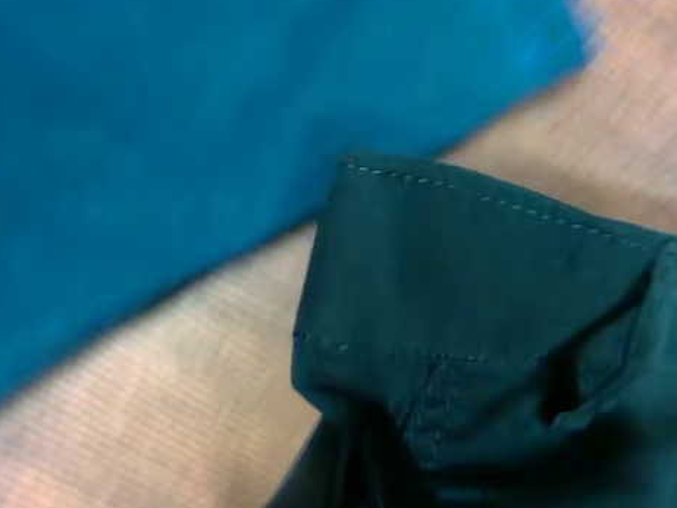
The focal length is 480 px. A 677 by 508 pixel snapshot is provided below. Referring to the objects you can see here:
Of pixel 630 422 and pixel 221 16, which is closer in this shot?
pixel 221 16

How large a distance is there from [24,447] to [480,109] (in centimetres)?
12.6

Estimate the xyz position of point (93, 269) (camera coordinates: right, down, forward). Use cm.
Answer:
(-4.9, 0.3, 9.8)

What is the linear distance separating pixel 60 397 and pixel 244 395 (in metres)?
0.040

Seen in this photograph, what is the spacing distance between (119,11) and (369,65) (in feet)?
0.159

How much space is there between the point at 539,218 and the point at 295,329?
0.064m

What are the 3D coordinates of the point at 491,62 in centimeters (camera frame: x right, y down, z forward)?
(3.3, -4.1, 10.1)

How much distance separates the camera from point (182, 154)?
0.097 metres

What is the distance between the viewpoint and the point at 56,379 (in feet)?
0.356

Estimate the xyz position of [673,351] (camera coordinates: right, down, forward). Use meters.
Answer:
(0.088, 0.026, 0.120)

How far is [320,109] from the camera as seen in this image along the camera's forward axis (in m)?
0.098

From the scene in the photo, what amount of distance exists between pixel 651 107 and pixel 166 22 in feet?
0.376

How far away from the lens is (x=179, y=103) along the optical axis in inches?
3.74

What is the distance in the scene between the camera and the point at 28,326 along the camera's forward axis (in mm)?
99

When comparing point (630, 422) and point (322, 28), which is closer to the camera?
point (322, 28)

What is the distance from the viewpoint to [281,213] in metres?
0.102

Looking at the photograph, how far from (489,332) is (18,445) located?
11.1cm

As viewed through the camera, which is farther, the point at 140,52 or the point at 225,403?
the point at 225,403

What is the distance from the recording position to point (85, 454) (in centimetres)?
11.1

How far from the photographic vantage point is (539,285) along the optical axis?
0.375 ft

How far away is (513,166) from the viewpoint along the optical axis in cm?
11.4
